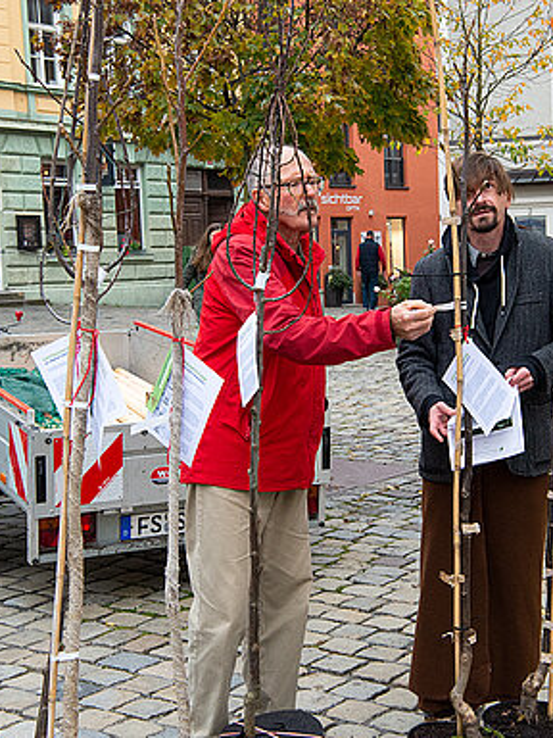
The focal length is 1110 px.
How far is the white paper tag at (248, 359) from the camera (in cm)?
295.3
